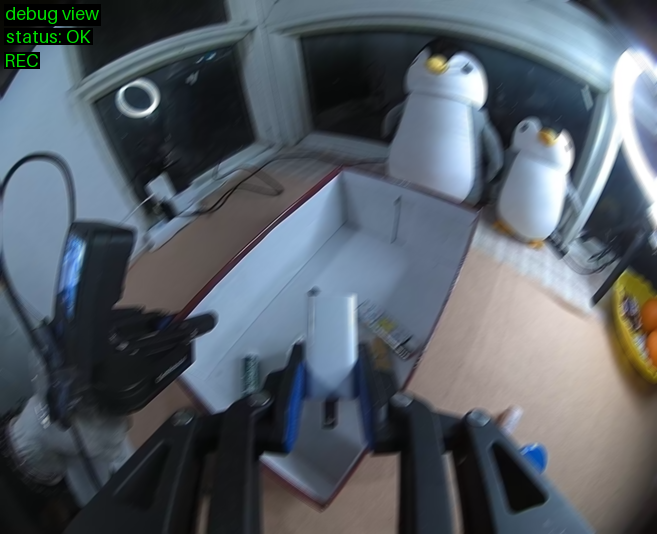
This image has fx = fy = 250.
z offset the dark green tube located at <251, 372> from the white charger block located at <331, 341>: 14.2 cm.
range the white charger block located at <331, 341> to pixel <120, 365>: 12.9 cm.
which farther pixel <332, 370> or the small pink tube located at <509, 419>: The small pink tube located at <509, 419>.
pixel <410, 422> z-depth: 6.5 cm.
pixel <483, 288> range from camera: 30.1 cm.
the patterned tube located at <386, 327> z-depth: 27.2 cm.
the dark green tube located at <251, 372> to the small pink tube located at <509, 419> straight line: 28.1 cm.
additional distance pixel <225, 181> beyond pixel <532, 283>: 24.1 cm.
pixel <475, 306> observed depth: 28.7 cm.
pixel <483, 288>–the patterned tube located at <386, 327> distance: 15.5 cm.
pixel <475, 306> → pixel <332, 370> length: 26.1 cm.
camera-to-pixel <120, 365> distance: 10.8 cm.
